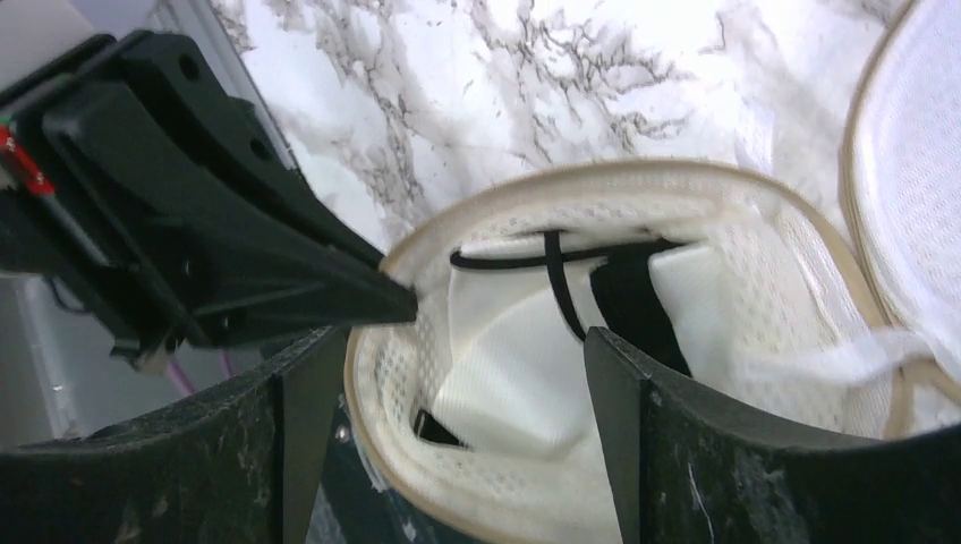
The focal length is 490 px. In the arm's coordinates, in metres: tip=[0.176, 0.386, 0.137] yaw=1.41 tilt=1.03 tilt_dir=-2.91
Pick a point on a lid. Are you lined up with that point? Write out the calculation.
Lid: pixel (912, 61)
Spot straight below the gripper: (514, 328)
Gap right in the picture ~ 0.118 m
Gap up in the picture ~ 0.079 m
Picture right, in the arm's axes = (cos(yaw), sin(yaw)) = (cos(1.41), sin(1.41)) = (0.160, 0.987)
Picture up, in the arm's axes = (-sin(yaw), cos(yaw)) = (-0.987, 0.160)
Move = gap right * picture right + gap up * picture up = 0.118 * (0.160, 0.987) + 0.079 * (-0.987, 0.160) = (-0.059, 0.129) m
Target = tip + move = (0.176, 0.386) + (-0.059, 0.129) = (0.117, 0.515) m
Length of the move = sqrt((-0.059)**2 + 0.129**2) = 0.142 m
Lined up (within 0.02 m)? 0.142 >= 0.02, so no
